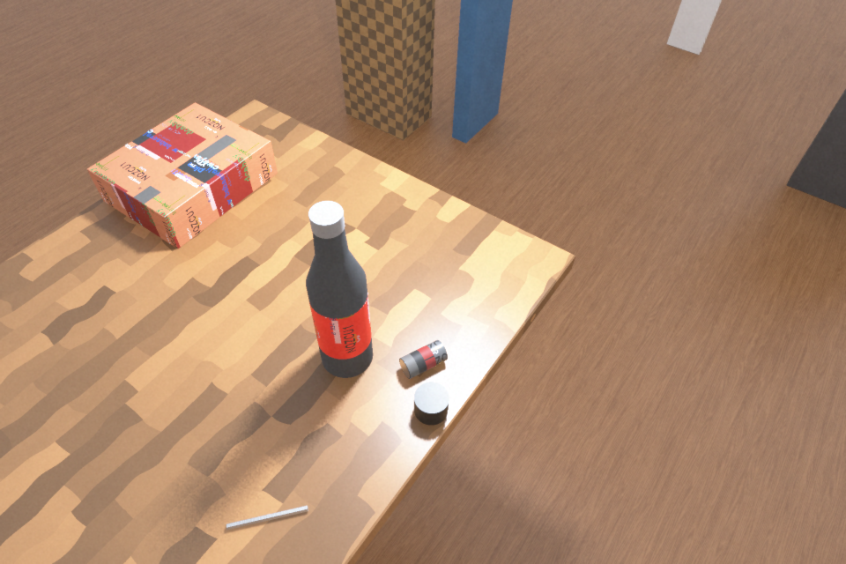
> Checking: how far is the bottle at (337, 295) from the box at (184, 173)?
373 millimeters
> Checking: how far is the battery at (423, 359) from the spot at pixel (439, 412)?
69 millimeters
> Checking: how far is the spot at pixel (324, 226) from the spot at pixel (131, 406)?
329 millimeters
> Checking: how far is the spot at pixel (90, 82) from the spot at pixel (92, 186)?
693 millimeters
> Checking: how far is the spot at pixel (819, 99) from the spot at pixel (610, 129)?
965 millimeters
